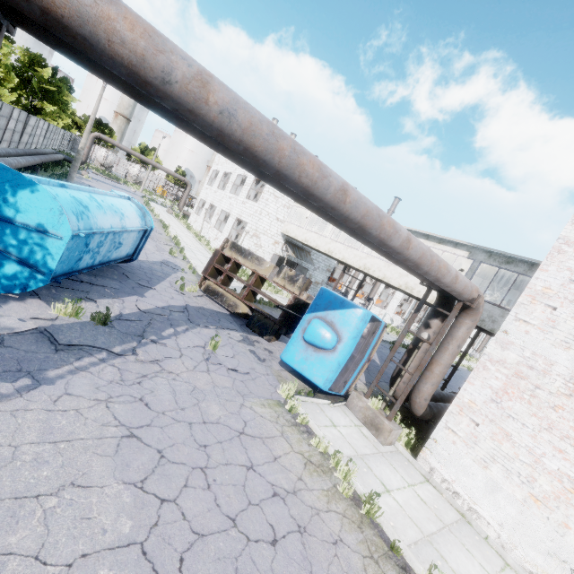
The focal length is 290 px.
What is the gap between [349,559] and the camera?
4629 mm

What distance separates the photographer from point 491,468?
279 inches

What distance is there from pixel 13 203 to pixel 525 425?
12674 millimetres

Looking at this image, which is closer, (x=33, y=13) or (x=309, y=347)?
(x=33, y=13)

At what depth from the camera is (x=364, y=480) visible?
21.8 ft

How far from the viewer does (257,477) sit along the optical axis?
208 inches

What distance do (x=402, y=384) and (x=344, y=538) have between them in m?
5.78

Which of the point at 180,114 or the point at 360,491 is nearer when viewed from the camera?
the point at 180,114

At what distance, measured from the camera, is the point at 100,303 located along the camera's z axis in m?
8.36

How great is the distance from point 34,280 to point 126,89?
18.2 ft

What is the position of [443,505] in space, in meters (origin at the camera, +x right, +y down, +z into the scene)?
(3.91, 5.45, 7.16)

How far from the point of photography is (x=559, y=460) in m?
6.29

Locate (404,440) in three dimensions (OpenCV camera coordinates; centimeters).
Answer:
(373, 487, 909)

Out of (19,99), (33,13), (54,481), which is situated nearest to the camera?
(33,13)

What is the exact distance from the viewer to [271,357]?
10.6 metres

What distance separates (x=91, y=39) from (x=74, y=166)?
28.8 metres

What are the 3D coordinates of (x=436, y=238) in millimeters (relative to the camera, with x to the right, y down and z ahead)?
(7374, -2414, 14172)

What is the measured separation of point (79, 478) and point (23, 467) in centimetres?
66

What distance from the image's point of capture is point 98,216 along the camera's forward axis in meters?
8.00

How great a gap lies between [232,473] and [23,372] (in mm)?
4056

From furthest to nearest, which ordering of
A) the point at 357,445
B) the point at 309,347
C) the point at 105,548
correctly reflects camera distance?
the point at 309,347, the point at 357,445, the point at 105,548

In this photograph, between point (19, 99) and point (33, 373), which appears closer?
point (33, 373)

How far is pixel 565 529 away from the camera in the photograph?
5949 mm
